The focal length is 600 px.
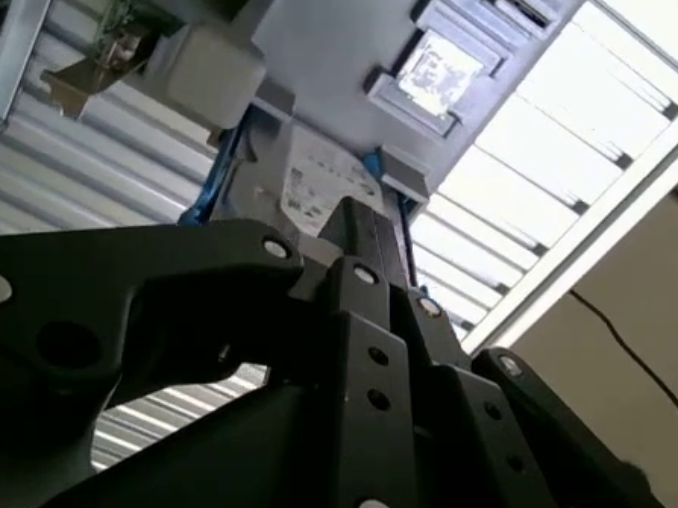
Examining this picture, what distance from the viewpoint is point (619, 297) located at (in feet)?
4.672

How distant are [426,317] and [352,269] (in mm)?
18

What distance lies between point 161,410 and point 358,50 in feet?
1.075

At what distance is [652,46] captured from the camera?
343 millimetres

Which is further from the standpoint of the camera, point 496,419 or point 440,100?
point 440,100

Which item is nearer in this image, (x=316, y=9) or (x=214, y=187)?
(x=214, y=187)

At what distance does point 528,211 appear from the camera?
0.399 metres

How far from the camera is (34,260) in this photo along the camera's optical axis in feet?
0.261

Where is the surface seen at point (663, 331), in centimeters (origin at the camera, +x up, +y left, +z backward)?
(-19.3, -81.0, -148.8)

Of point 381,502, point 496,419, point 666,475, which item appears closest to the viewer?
point 381,502

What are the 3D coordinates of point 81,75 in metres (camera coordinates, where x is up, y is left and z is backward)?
(0.072, 0.104, -0.240)

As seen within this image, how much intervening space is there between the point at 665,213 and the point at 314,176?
1.226 meters

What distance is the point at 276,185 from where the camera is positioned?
27.6 cm

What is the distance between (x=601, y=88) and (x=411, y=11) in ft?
0.412

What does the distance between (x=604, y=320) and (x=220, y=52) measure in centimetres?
142.8

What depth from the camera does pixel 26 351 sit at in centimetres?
6.6

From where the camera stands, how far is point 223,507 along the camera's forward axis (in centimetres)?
6.4

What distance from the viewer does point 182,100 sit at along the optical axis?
210 mm

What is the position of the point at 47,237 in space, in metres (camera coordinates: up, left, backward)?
(0.002, 0.041, -0.085)

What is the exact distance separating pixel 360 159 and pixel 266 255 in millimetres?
263

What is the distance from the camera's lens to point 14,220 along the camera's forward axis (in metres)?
0.398

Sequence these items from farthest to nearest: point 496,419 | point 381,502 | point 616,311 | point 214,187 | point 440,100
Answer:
point 616,311
point 440,100
point 214,187
point 496,419
point 381,502

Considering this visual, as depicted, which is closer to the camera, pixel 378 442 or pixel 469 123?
pixel 378 442
